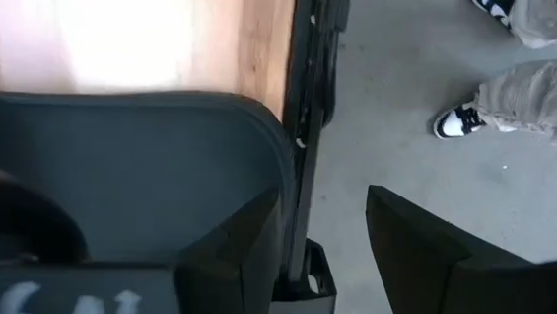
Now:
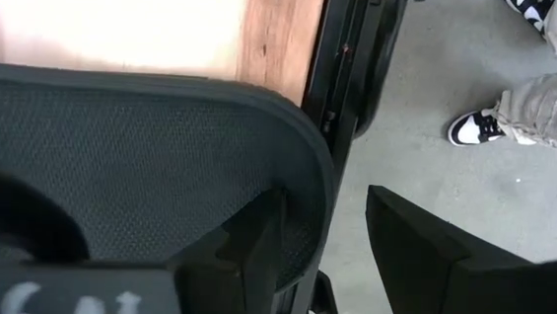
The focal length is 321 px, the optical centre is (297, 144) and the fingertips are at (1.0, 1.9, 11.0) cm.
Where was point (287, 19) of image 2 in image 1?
[267, 48]
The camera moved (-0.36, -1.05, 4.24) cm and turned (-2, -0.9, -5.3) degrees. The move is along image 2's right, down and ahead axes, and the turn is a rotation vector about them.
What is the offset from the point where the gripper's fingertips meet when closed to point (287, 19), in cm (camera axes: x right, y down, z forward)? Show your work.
Match in image 1: (267, 48)
Lens distortion: small
Corrected for the turn = (267, 48) rotated by (2, 0.9, 5.3) degrees = (281, 34)
Parallax in y = 34 - 19 = 15 px
Pixels from centre = 34 - 144 = -110 px
Depth = (focal length × move down - pixels from centre × move ahead) / parallax = (321 × (-1.05) - (-110) × 4.24) / 15 = (-337.05 - (-466.4)) / 15 = 129.35 / 15 = 8.6 cm
Right of the camera = (x - centre x) × depth / focal length = (287 - 297) × 8.6 / 321 = -0.3 cm
Down from the camera = (y - centre y) × depth / focal length = (19 - 144) × 8.6 / 321 = -3.3 cm
From the fingertips = (right, down, depth) - fingertips = (-0.3, -3.3, 8.6) - (1.0, 1.9, 11.0) = (-1.3, -5.2, -2.4) cm
Between the fingers? no
